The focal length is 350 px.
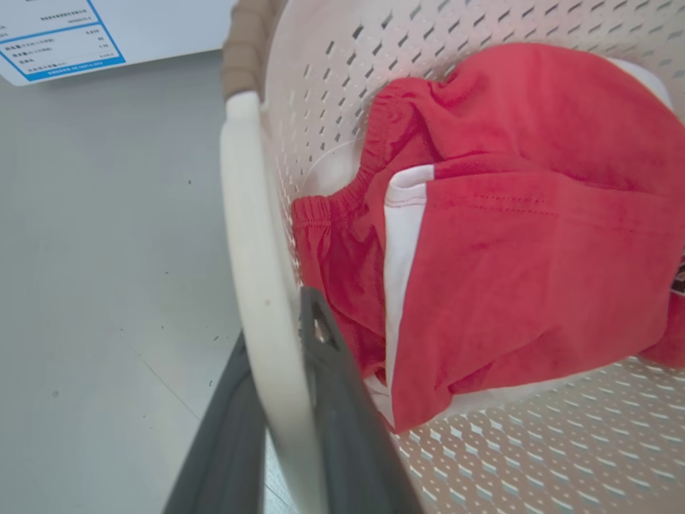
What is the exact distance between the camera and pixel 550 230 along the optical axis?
0.158 m

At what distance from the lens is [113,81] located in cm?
21.0

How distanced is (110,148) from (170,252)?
81mm

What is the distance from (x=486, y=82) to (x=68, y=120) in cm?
25.0

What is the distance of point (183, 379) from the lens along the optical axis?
215 millimetres

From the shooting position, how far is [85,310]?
8.05 inches

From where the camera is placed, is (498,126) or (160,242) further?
(160,242)

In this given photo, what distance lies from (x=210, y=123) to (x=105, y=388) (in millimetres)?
186

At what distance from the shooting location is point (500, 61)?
165 millimetres

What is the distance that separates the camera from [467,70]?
0.167 meters

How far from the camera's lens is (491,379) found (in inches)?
7.34

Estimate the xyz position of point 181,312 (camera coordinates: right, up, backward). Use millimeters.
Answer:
(-105, -36, -216)

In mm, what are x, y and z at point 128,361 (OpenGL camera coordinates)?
(-138, -68, -209)

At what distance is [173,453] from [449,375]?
0.575ft

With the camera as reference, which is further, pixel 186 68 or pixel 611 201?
pixel 186 68

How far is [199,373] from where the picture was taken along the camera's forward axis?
0.217m

